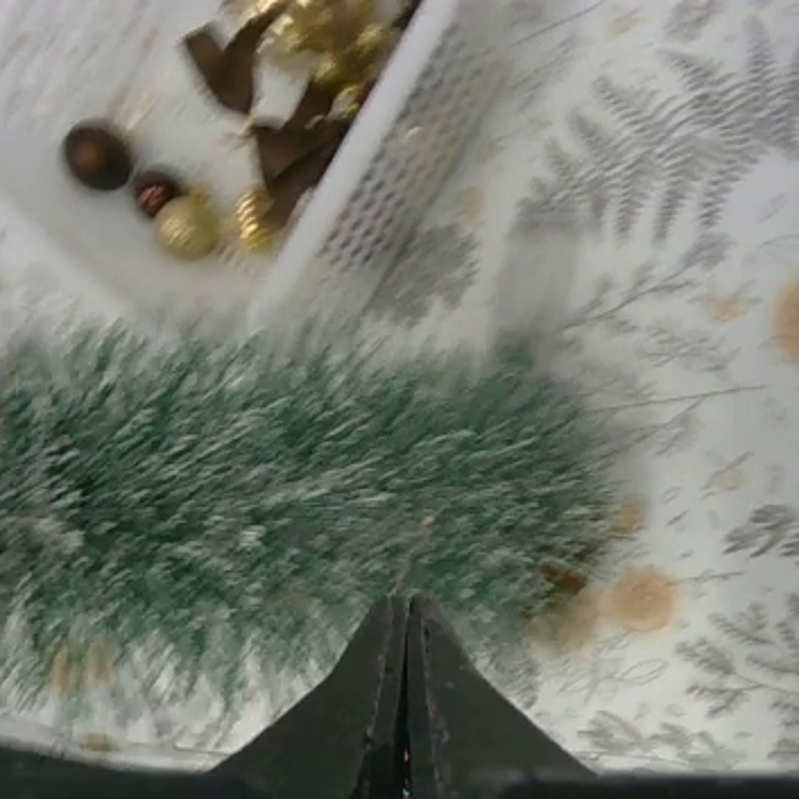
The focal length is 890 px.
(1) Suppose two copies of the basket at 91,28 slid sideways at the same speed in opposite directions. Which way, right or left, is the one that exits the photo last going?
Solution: Right
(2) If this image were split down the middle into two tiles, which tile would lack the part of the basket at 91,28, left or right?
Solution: Right
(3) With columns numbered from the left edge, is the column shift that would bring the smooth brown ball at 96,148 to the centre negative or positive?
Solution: Positive
